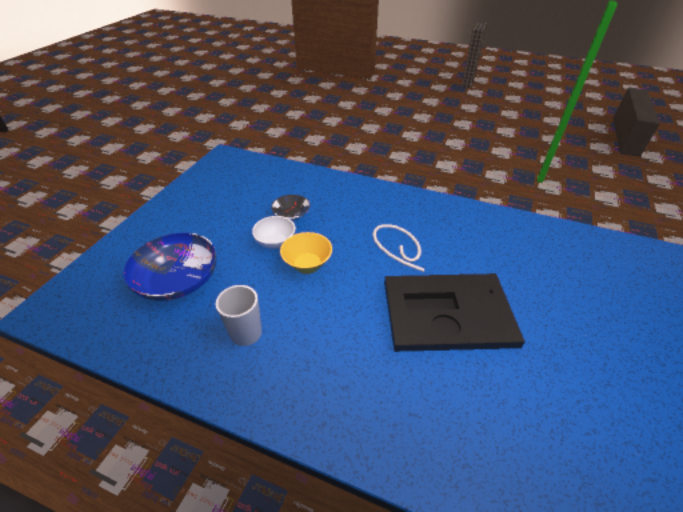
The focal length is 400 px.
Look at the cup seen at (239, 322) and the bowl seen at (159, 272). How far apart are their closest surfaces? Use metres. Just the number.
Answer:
0.083
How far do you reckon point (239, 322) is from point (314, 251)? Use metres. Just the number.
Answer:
0.232
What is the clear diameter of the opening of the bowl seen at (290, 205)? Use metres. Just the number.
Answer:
0.076
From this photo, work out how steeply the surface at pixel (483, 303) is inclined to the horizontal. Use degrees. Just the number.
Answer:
0
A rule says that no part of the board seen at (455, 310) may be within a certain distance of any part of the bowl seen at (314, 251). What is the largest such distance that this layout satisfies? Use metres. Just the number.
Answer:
0.102
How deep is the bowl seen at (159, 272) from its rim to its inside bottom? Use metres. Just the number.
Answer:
0.035
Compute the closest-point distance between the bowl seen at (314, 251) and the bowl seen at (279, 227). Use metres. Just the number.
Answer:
0.008
